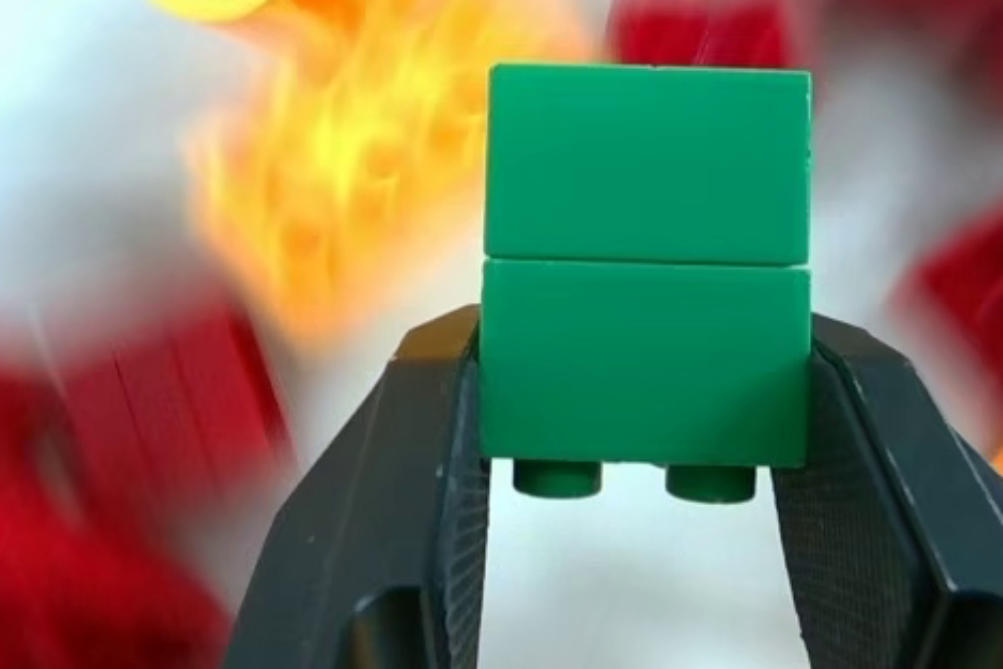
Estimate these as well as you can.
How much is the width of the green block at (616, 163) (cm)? Around 2.0 centimetres
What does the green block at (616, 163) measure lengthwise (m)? Around 0.032 metres
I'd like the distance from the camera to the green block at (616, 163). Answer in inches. Around 3.4 inches
